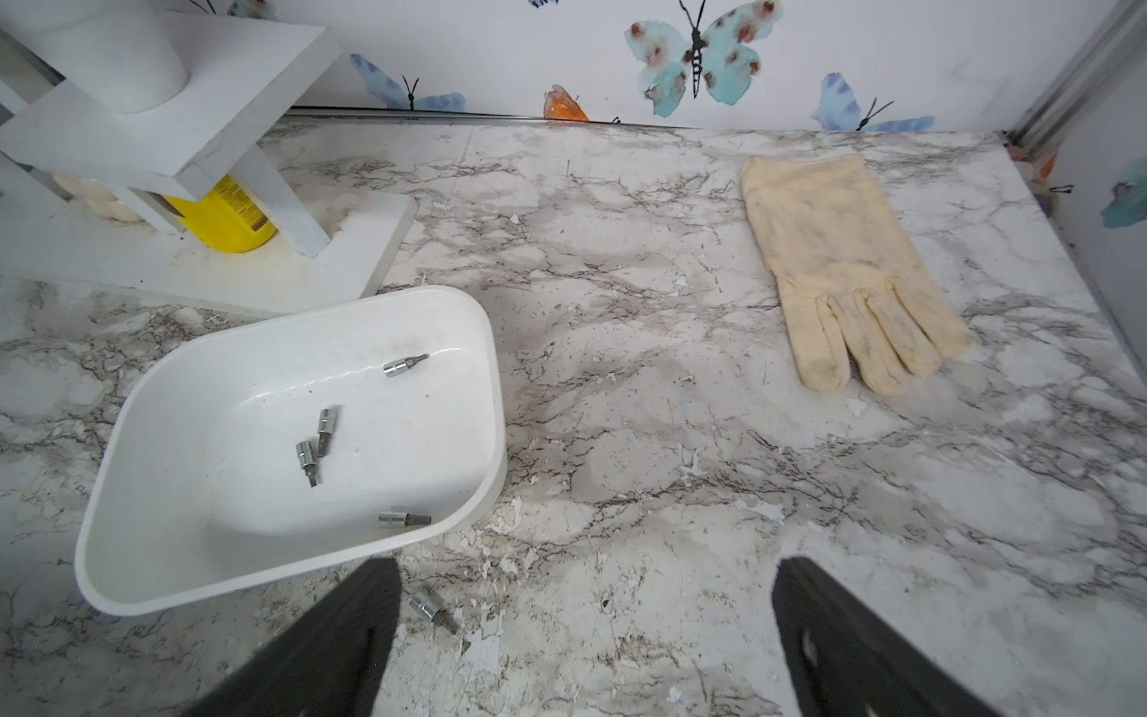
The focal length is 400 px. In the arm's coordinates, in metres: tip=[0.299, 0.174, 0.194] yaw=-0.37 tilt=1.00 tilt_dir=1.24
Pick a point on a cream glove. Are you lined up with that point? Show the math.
Cream glove: at (838, 250)
Spot straight below the gripper: (594, 602)
Offset right in the image ≈ 0.221 m
Offset up in the image ≈ 0.256 m
Image right, in the arm's axes = (cos(yaw), sin(yaw)) = (cos(-0.37), sin(-0.37)) = (0.932, -0.362)
Image up, in the arm's axes = (-sin(yaw), cos(yaw)) = (0.362, 0.932)
Move = offset right * image right + offset up * image up = 0.221 * (0.932, -0.362) + 0.256 * (0.362, 0.932) = (0.299, 0.159) m
New position = tip + move = (0.299, 0.174) + (0.299, 0.159) = (0.598, 0.333) m
Distance to move = sqrt(0.299^2 + 0.159^2) = 0.339 m
Lined up (within 0.02 m)? 0.339 >= 0.02, so no
